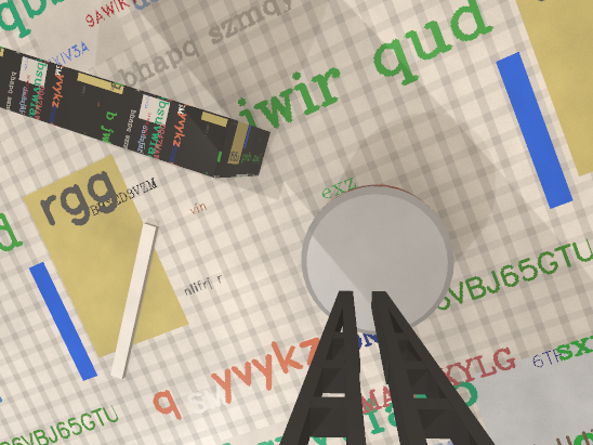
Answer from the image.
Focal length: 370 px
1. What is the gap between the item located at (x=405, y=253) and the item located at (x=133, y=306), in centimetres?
10.6 cm
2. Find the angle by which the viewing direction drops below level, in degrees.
75°
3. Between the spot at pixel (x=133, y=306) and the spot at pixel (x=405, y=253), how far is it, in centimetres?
19.4 cm
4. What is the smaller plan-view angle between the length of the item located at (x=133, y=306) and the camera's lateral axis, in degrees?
74°
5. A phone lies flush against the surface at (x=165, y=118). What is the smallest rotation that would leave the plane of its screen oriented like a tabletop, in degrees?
0°
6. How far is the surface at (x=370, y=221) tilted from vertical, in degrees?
90°
